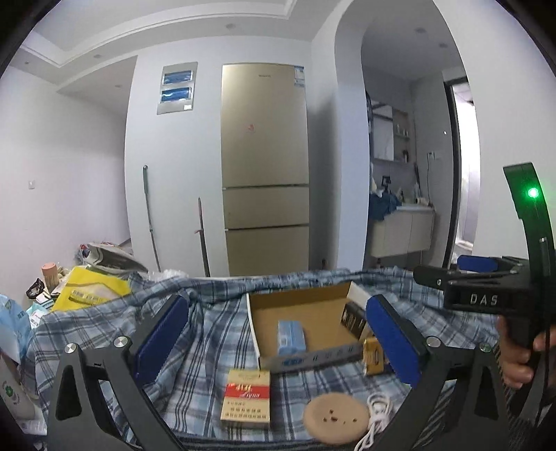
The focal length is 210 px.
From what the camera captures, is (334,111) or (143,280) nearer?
(143,280)

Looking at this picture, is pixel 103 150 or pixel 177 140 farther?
pixel 103 150

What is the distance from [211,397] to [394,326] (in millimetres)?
248

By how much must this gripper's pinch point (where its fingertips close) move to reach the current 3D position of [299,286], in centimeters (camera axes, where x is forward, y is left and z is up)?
(39.5, -5.3, -9.7)

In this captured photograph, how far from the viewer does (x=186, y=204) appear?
164.2 centimetres

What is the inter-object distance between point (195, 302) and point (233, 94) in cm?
117.0

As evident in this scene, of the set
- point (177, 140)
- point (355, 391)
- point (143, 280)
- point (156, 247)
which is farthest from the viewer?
point (156, 247)

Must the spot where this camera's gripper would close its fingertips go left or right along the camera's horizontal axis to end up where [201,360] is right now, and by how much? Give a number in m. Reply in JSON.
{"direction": "left", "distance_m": 0.120}

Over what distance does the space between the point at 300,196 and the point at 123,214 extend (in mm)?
2930

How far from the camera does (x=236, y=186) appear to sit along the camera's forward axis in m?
1.207

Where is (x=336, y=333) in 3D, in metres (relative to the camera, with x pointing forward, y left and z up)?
(0.350, -0.107, -0.182)

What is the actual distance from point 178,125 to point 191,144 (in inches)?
8.58

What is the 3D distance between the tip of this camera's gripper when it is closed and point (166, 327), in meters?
0.071

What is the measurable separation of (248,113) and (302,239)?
85.7 cm

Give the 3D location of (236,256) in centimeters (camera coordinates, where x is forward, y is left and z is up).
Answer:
(130.9, 25.7, -13.9)

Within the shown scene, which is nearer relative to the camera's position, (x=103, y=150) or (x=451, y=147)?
(x=451, y=147)

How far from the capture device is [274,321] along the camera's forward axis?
1.281 ft

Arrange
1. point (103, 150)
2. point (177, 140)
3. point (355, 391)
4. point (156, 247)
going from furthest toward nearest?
point (103, 150) → point (156, 247) → point (177, 140) → point (355, 391)

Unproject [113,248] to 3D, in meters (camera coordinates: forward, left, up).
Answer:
(0.496, 0.488, -0.043)

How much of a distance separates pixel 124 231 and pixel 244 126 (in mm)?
2814

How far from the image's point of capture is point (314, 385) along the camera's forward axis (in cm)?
23.7

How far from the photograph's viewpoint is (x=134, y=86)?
126.0 centimetres

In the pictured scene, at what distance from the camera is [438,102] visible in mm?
1395

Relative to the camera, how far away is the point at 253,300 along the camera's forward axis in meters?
0.424

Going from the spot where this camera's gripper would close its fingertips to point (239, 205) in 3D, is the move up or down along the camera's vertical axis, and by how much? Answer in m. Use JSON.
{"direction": "up", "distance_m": 0.201}

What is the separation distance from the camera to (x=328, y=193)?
63.03 inches

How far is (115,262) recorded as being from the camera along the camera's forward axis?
0.498 metres
